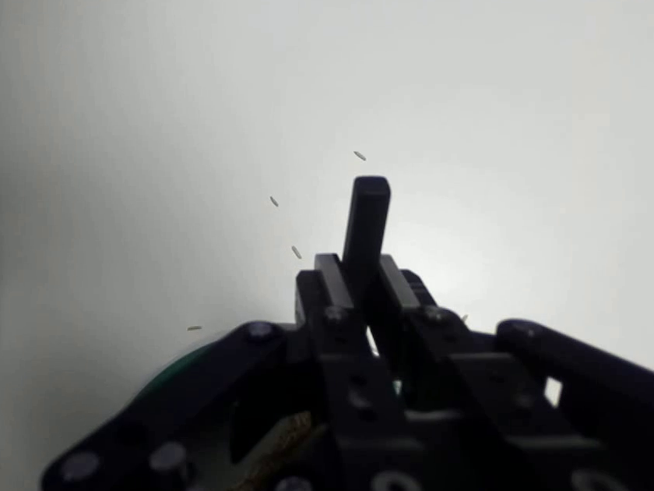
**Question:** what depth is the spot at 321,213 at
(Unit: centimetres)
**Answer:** Depth: 29 cm.

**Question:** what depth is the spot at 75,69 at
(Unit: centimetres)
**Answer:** 30 cm or so.

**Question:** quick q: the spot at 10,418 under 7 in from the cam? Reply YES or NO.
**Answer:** NO

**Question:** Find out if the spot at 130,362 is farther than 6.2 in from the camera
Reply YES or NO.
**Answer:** YES

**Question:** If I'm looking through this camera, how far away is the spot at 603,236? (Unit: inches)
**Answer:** Depth: 12 in.

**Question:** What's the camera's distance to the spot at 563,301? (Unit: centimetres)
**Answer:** About 30 cm from the camera.

